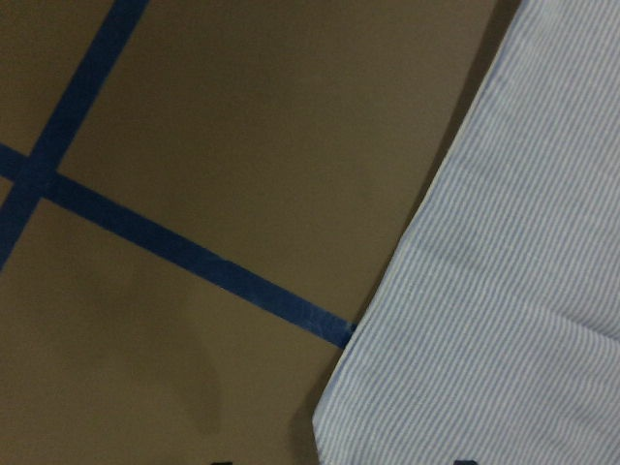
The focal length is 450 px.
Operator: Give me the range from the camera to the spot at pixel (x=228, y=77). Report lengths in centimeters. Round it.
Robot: ~16 cm
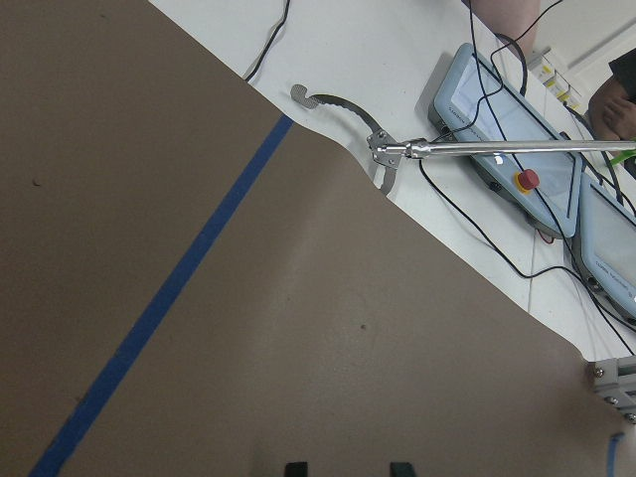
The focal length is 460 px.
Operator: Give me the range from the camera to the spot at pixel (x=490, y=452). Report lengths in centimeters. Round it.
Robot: ~33 cm
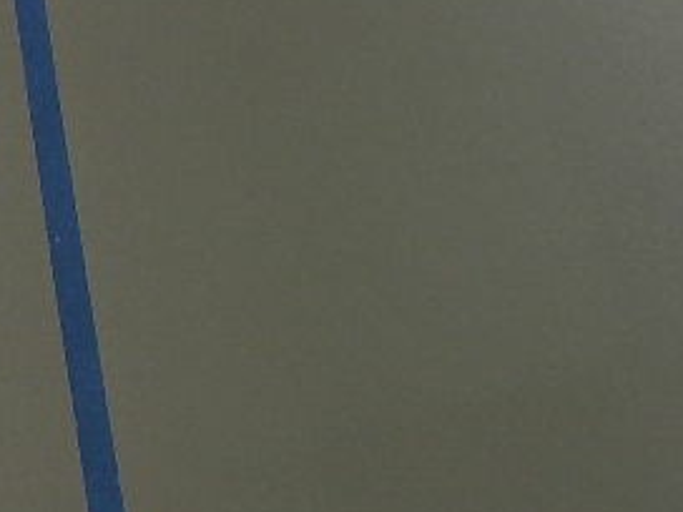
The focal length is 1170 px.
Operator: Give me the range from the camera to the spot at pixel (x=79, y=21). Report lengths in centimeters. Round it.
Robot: ~42 cm
